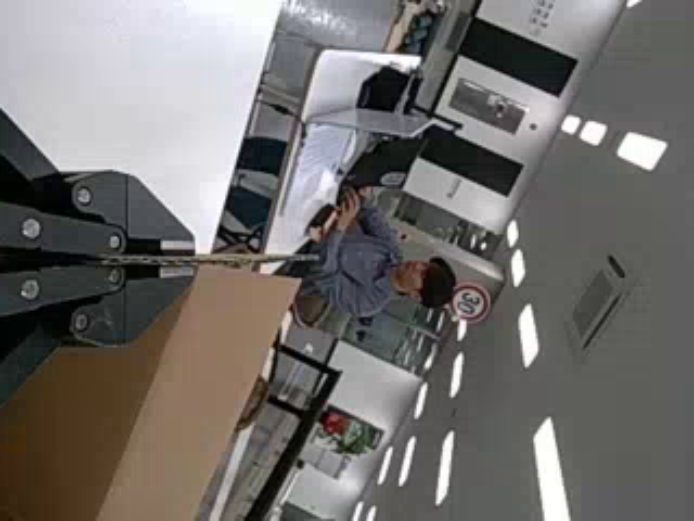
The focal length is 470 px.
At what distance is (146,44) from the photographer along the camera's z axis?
0.36m

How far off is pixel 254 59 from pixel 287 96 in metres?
0.56

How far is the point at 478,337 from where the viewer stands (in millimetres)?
8365

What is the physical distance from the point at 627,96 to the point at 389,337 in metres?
8.33

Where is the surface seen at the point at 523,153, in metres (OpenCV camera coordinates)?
(3.871, -2.353, 9.970)

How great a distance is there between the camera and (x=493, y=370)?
20.954 ft

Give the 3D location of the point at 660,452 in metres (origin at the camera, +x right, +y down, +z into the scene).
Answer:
(1.741, 1.070, 2.464)

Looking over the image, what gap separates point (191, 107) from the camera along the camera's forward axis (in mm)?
442

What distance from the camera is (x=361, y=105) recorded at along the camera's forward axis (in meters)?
1.43

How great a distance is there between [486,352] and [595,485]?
424.4cm

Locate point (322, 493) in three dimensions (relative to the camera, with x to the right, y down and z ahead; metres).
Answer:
(-0.501, 4.865, 9.819)

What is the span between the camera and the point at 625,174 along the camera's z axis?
189.71 inches

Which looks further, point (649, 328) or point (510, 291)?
point (510, 291)

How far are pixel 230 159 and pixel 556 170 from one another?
8730 mm

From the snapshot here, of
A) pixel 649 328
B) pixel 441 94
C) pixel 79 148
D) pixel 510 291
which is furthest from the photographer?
pixel 441 94

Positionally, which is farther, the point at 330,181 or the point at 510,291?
the point at 510,291

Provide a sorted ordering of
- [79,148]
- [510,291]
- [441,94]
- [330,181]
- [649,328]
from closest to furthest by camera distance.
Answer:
[79,148] < [330,181] < [649,328] < [510,291] < [441,94]

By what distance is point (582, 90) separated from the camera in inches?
357.71

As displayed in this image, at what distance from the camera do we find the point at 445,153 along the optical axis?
34.851 feet

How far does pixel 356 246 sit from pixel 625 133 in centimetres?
487.8

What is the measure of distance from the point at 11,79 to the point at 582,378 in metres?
4.21

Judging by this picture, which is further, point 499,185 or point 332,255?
point 499,185

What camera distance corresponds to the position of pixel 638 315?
3.30 meters
